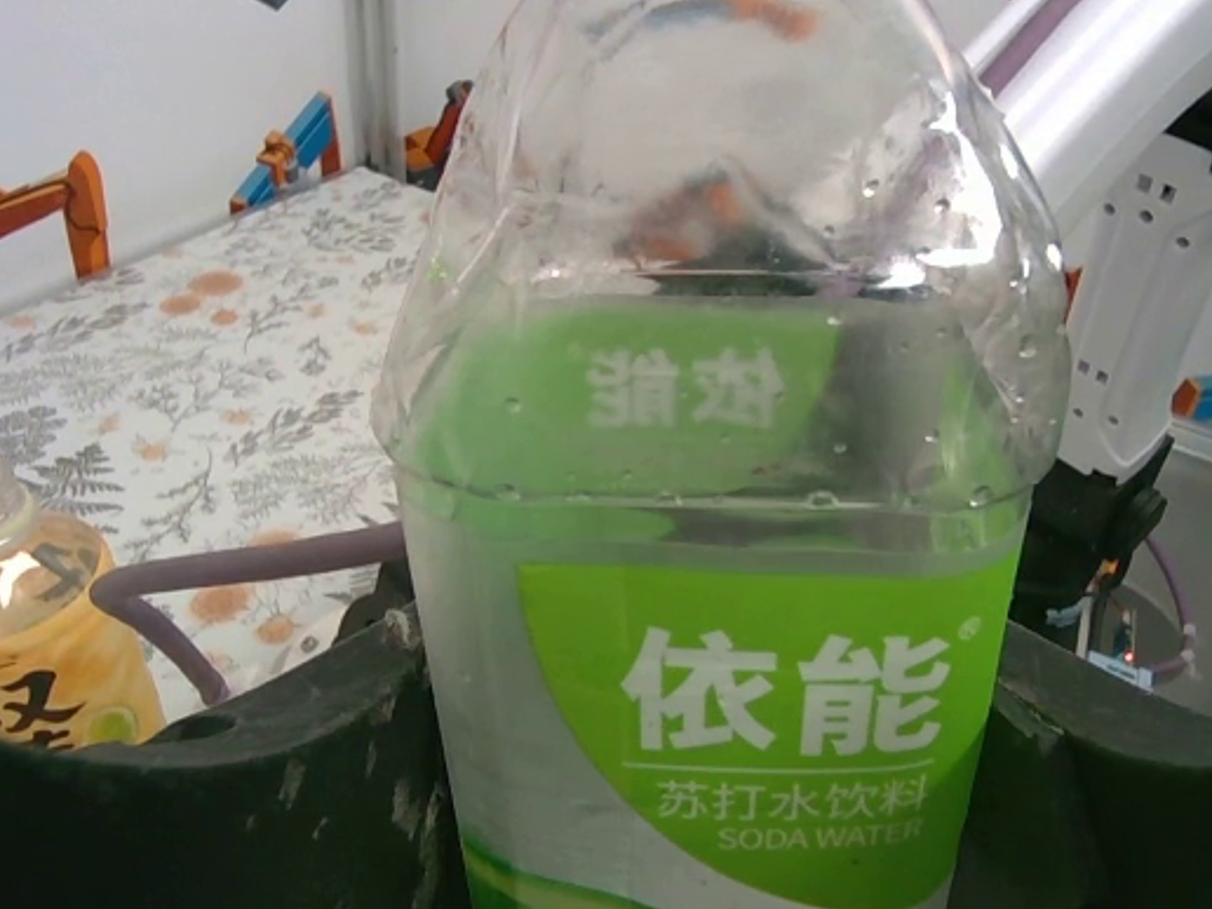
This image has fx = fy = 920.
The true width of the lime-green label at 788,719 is 3.5 cm.
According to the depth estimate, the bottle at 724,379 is 6.9 cm from the camera.
